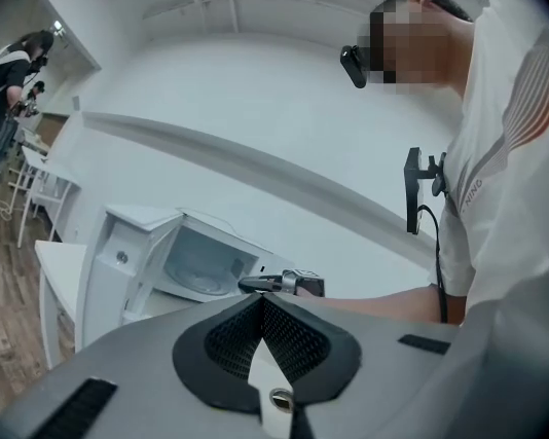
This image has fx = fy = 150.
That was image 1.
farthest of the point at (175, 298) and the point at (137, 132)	the point at (137, 132)
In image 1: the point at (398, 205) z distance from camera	31 in
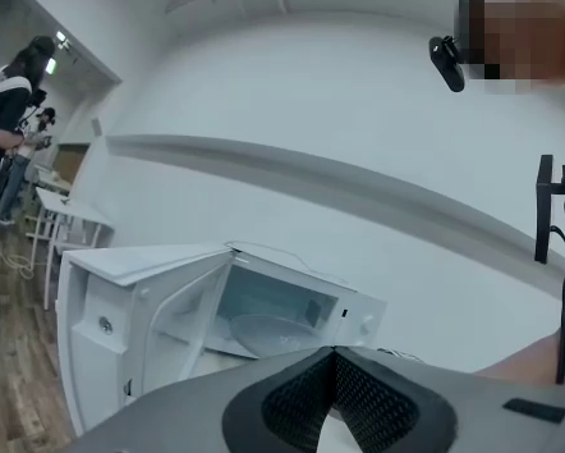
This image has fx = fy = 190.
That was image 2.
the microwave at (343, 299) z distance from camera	18 in
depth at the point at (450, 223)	26 in
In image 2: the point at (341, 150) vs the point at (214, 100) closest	the point at (341, 150)
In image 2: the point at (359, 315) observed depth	18 in
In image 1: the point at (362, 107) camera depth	36 in
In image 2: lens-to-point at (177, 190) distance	52 in
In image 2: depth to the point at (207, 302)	14 in
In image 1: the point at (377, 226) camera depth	36 in
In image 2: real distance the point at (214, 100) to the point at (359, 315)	57 in
